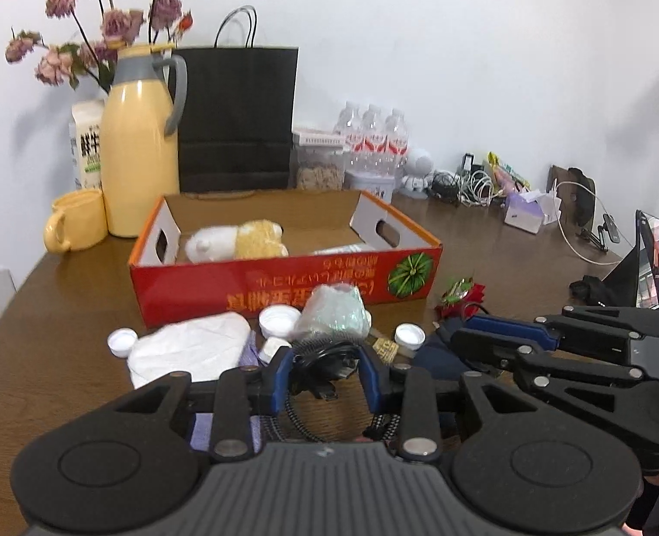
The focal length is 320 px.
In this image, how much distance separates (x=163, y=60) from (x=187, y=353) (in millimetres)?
420

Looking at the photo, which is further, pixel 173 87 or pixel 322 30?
pixel 322 30

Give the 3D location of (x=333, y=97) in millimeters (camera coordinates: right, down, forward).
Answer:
(11, -406, 699)

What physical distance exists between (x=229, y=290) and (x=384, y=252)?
155mm

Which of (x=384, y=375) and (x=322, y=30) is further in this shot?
(x=322, y=30)

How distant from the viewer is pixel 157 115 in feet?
1.296

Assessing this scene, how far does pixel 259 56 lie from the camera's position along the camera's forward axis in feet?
1.675

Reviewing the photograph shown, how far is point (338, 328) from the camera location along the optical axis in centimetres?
24.3

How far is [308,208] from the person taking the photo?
51.3 cm

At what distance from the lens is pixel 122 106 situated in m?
0.362

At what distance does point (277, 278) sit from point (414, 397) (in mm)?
225

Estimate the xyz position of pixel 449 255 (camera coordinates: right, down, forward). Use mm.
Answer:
(199, -21, 510)

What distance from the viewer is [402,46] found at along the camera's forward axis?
67.5 cm

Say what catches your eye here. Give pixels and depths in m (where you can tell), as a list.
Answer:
- red box (285,283): 0.300 m
- coiled braided cable (324,365)

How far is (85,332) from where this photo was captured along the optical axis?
0.257m

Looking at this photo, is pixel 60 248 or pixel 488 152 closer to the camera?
pixel 60 248

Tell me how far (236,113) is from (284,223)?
25.1 centimetres

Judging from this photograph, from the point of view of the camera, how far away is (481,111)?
0.831 m
